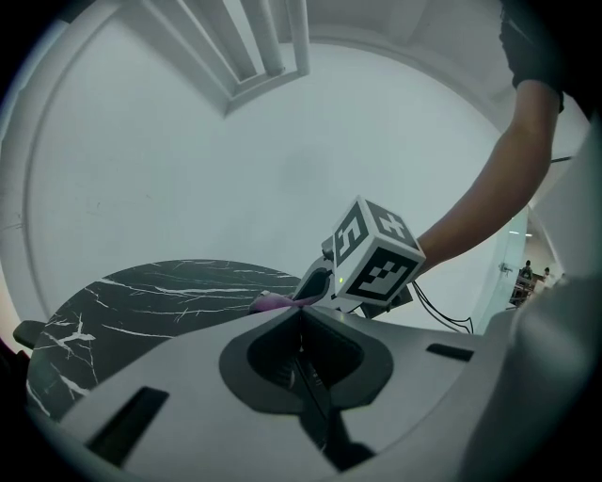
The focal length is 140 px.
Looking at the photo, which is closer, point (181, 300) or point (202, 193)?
point (181, 300)

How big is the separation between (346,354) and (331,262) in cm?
14.8

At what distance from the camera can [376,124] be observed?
0.64 m

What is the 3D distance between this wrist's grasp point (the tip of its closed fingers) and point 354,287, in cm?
4.2

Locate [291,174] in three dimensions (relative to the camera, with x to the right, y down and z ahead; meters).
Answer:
(-0.045, -0.365, 0.753)

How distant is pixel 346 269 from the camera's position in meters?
0.12

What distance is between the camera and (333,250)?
0.16 meters

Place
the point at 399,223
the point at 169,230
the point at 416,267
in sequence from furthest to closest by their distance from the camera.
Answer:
1. the point at 169,230
2. the point at 399,223
3. the point at 416,267

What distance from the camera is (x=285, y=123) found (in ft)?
2.33

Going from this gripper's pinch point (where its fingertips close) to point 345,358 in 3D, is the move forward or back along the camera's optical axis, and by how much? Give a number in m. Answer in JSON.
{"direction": "back", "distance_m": 0.049}

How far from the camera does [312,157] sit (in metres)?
0.73

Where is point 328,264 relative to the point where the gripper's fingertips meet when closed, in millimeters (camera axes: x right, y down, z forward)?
(36, -17, 98)

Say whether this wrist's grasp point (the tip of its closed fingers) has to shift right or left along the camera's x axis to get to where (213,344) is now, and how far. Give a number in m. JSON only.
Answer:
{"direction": "left", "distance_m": 0.050}

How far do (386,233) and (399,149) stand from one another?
0.92m

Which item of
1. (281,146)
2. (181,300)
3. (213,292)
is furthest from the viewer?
(281,146)

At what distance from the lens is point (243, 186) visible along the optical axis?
78.1 cm

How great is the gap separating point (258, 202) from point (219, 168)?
0.35m

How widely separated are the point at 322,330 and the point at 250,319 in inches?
1.83

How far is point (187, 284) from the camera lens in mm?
362

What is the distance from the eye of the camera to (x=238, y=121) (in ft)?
2.39

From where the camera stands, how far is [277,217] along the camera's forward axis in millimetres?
797

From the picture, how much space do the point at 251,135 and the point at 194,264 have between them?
31.17 inches

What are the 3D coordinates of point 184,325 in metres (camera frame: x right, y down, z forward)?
(-0.243, 0.182, 0.227)

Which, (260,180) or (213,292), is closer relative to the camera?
(213,292)

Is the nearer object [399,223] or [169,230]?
[399,223]

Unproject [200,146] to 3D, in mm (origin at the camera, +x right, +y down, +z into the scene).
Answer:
(-600, -572, 674)

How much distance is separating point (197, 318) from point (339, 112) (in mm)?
1123
